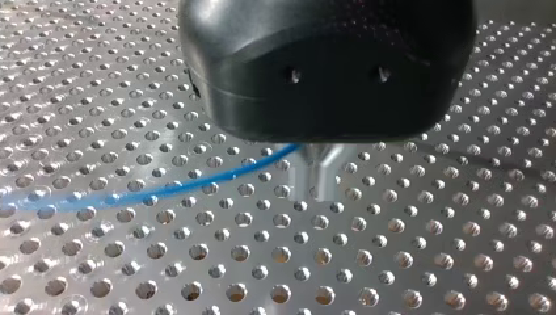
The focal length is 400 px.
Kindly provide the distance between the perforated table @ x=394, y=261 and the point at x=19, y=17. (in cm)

My estimate is 34.9 centimetres.

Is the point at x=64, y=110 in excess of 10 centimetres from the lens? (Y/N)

Y

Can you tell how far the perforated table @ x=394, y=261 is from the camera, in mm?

The depth is 196 millimetres.

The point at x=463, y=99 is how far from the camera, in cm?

About 28.9 centimetres.

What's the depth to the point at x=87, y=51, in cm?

Depth: 30.7 centimetres.

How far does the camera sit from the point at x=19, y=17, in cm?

It's 33.1 centimetres away.

